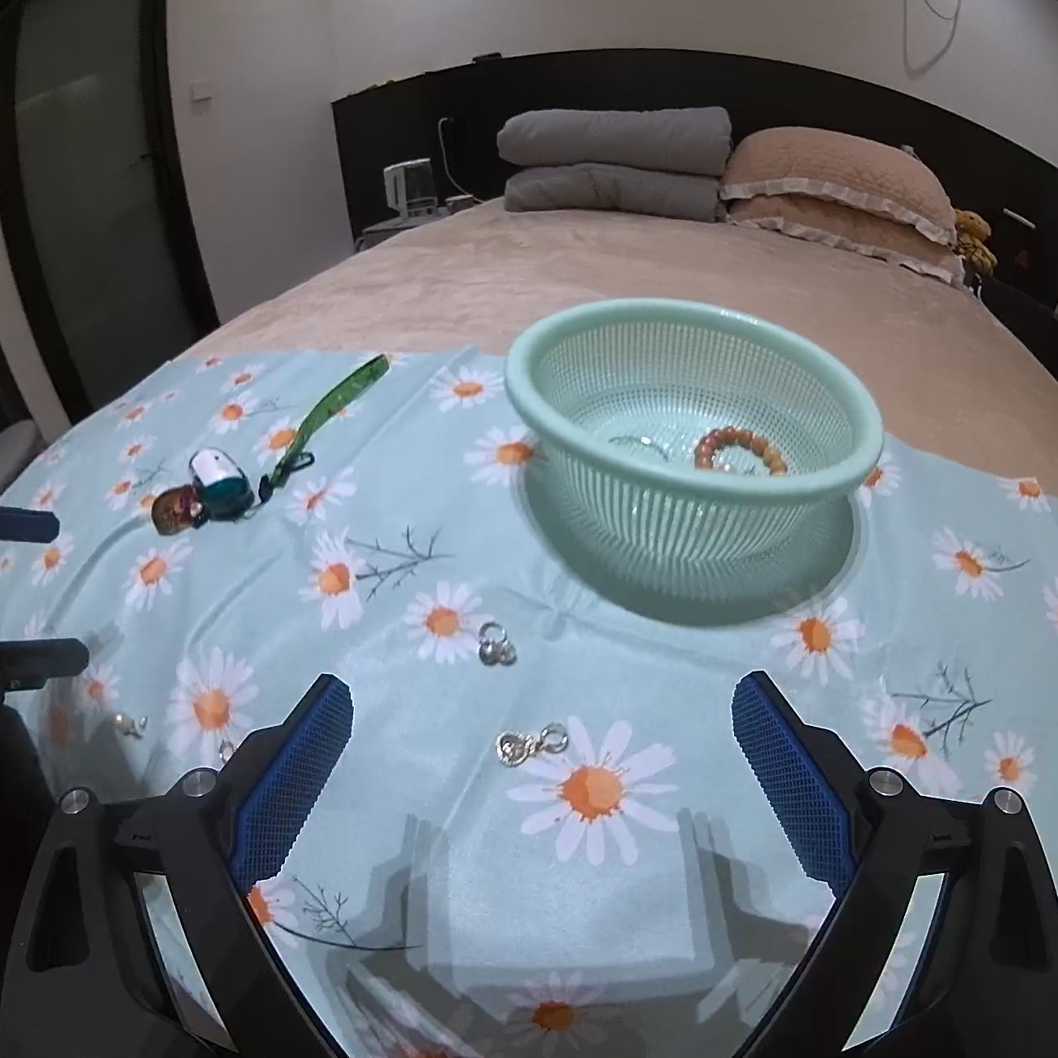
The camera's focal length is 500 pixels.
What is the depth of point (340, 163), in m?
1.68
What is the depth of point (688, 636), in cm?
22.3
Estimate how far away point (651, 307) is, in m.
0.32
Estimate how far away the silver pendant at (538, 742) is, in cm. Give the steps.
Physical span ≈ 2.9 cm
Endpoints: (498, 753), (567, 735)
Apparent span = sqrt((567 - 498)^2 + (753 - 735)^2) = 71 px
Depth = focal length * physical span / apparent span = 500 * 2.9 / 71 = 20.4 cm
